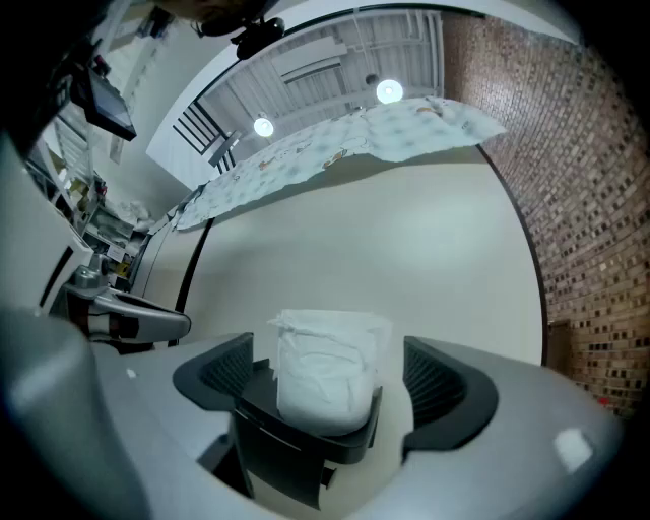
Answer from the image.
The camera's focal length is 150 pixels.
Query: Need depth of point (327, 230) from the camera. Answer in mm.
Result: 266 mm
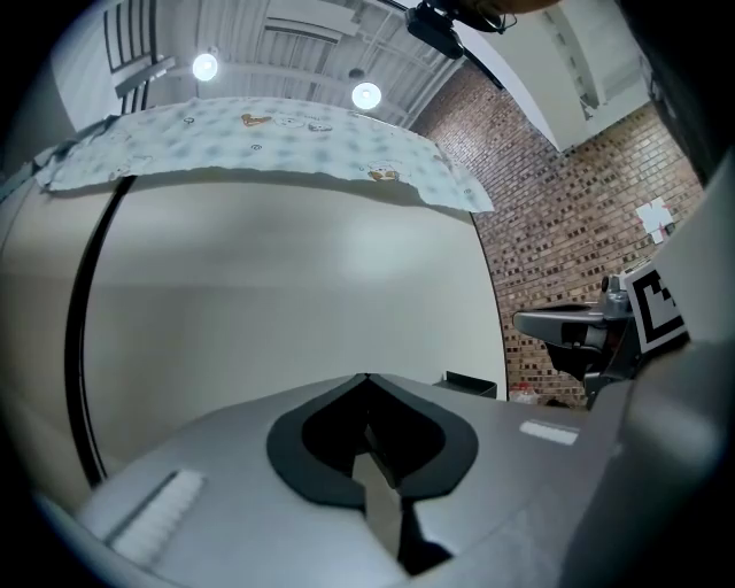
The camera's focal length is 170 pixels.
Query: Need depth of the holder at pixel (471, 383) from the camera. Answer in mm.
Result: 226 mm
